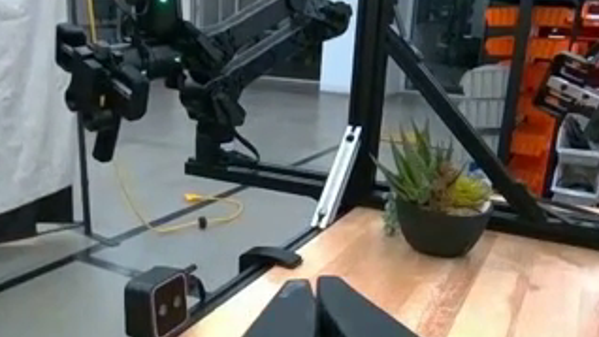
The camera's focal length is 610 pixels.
> How far is the surface at (358, 168) from where the picture was taken, in m? Use a full sentence.
In this image, the depth of the surface at (358, 168) is roughly 0.77 m.
> How far back from the surface at (573, 230) is the surface at (567, 6) along the optical axis, in m? Use a full sentence.
Along the depth axis, the surface at (567, 6) lies beyond the surface at (573, 230) by 2.03 m.
> the depth at the surface at (32, 130), in m? Use a full sentence.
The distance from the camera to the surface at (32, 130) comes out to 2.19 m.
> Which is the more distant of the surface at (64, 134) and the surface at (230, 136)? Use a full sentence.
Between the surface at (64, 134) and the surface at (230, 136), the object deeper in the scene is the surface at (64, 134).
> Say whether the surface at (439, 29) is located less than 2 m from the camera that shot this.
No
